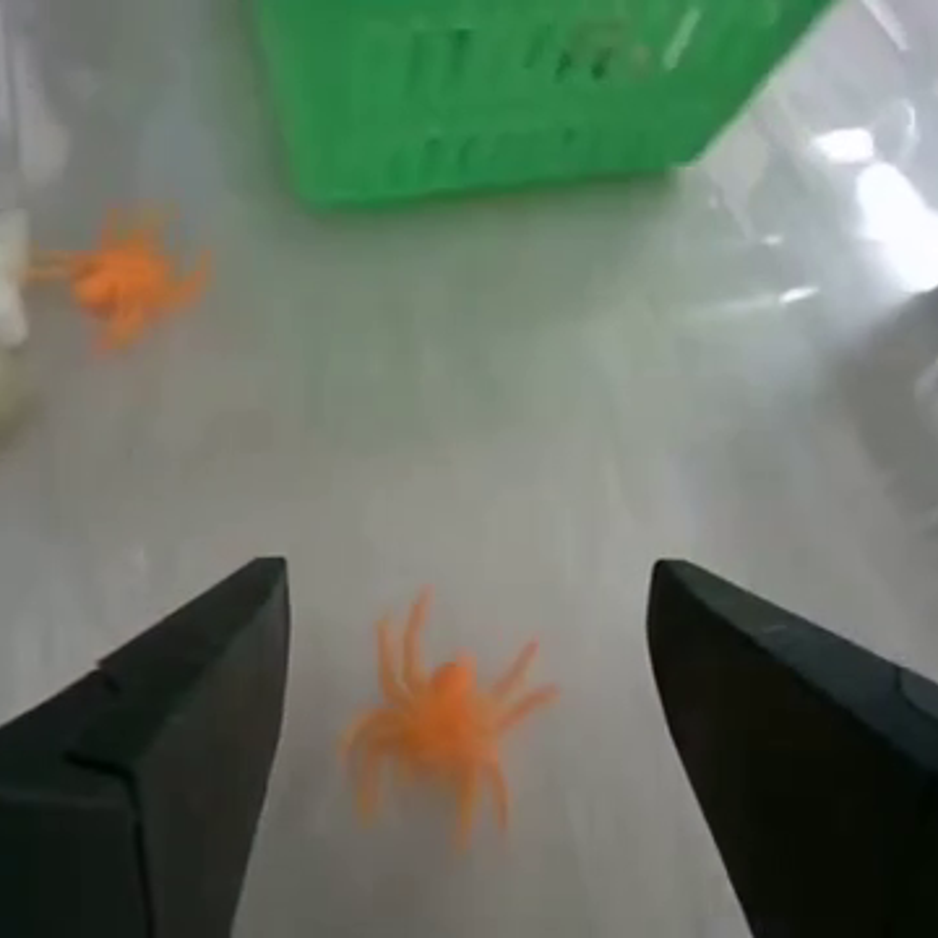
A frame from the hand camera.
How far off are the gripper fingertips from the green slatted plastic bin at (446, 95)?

Approx. 3.5 inches

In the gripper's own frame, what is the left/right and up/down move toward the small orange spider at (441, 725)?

Left 0.2 inches, down 1.0 inches

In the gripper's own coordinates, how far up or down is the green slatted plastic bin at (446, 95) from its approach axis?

Up 2.5 inches

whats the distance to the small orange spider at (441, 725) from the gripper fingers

Approx. 1.0 inches

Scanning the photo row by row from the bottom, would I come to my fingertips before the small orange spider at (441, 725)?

No

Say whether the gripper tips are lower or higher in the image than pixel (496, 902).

Higher

